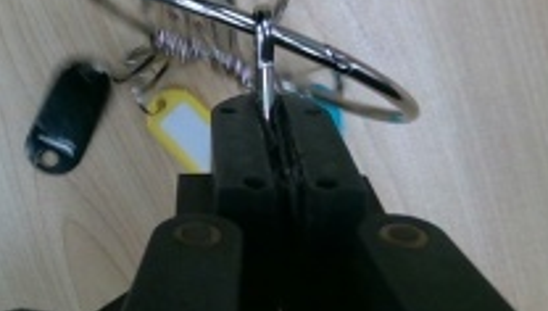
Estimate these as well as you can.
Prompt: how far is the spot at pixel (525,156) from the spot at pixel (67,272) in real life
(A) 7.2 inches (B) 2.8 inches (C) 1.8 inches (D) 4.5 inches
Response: A

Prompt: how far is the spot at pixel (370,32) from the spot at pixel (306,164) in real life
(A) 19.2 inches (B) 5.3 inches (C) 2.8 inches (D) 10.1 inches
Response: B

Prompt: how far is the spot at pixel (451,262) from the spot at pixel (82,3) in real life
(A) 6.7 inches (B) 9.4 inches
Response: A

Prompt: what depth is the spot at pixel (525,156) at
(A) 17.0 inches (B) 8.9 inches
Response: B

